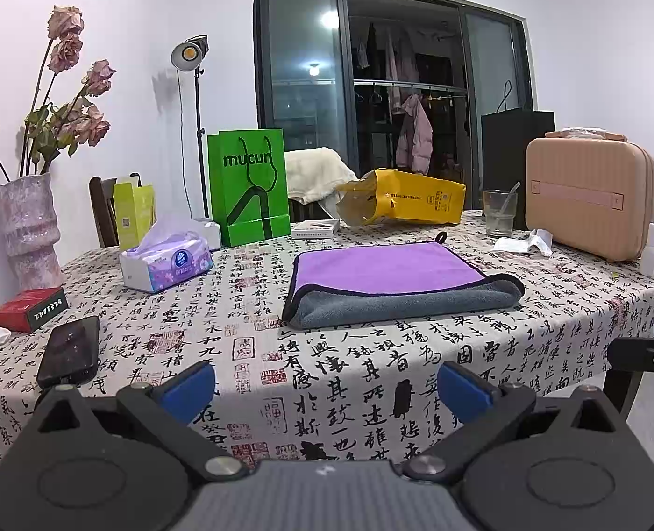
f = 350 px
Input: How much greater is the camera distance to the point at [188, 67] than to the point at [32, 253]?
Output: 1.10 metres
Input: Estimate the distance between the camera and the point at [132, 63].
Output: 1.26 metres
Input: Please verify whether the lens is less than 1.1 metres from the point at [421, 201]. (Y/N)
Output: Y
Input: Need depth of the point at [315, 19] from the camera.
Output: 2.06 metres
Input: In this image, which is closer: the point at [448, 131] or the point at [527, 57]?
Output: the point at [527, 57]
